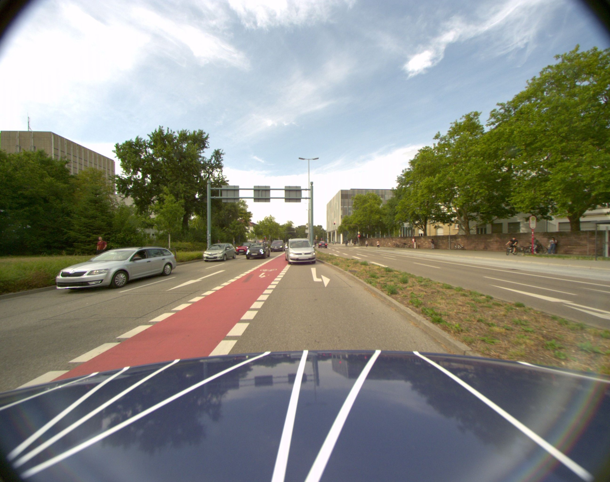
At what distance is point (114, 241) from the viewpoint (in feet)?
70.8

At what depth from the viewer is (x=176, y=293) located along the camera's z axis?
7.42 metres

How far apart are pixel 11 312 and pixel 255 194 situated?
61.1ft

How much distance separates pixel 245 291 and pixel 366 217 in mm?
54986

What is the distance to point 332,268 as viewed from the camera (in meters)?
11.8

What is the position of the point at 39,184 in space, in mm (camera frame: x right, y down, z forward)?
(-23849, -5234, 19185)

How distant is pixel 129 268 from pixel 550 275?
1942cm

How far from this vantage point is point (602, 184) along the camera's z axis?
14262 millimetres

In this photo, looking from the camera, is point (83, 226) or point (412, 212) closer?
point (83, 226)

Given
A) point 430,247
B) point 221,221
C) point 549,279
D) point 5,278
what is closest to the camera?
point 5,278

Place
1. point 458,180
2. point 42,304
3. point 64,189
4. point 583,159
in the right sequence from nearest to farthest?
point 42,304 < point 583,159 < point 458,180 < point 64,189

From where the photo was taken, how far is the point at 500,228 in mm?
34871

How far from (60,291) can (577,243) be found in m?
35.7

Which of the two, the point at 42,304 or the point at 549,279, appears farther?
the point at 549,279

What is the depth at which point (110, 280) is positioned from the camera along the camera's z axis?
7.46 meters

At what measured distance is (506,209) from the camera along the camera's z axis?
96.4 feet

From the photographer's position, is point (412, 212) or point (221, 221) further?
point (221, 221)

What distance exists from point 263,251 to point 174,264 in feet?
27.6

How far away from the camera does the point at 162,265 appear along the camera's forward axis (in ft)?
33.1

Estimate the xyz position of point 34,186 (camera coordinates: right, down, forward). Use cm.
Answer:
(-2599, -545, 2046)

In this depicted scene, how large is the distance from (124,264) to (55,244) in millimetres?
21646

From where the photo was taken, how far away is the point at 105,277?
24.1 feet

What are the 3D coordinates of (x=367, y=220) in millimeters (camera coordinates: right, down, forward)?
(17008, -6397, 59450)
